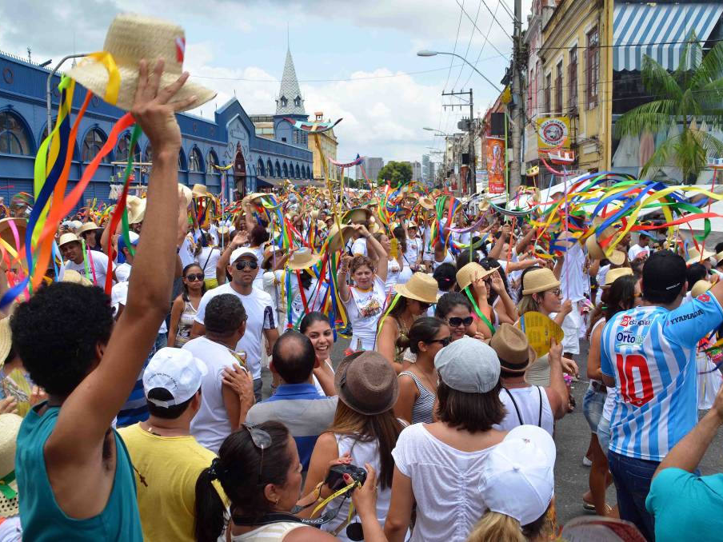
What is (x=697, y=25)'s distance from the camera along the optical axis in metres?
20.7

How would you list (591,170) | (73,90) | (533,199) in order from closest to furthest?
(73,90), (533,199), (591,170)

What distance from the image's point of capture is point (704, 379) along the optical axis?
507 cm

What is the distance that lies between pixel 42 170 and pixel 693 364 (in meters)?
3.05

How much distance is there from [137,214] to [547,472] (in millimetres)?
4938

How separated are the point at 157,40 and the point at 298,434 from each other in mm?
2162

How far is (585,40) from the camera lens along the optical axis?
77.1 feet

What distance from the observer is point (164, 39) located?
4.97 feet

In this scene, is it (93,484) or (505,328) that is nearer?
(93,484)

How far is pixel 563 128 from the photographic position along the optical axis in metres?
22.3

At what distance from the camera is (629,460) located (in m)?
3.31

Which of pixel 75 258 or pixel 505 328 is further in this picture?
pixel 75 258

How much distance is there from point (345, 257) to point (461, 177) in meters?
59.4

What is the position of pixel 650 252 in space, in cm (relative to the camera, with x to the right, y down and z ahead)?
(476, -31, 1068)

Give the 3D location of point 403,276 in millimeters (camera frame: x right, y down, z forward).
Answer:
(549, 69, 8414)

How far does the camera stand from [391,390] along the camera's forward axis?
2.75 meters

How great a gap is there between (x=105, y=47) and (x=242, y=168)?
163 feet

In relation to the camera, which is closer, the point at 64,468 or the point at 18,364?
the point at 64,468

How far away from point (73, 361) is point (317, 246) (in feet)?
30.2

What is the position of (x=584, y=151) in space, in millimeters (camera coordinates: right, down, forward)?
(8362, -4491, 24269)

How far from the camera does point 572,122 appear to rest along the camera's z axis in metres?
25.4

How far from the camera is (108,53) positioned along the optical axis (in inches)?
58.7

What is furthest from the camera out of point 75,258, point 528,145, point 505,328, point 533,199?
point 528,145
